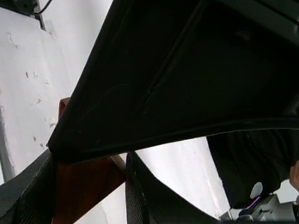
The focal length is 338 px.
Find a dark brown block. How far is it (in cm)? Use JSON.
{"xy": [83, 191], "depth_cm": 13.5}
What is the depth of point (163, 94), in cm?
11.0
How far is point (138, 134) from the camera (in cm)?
11.7
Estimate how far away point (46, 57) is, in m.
0.447
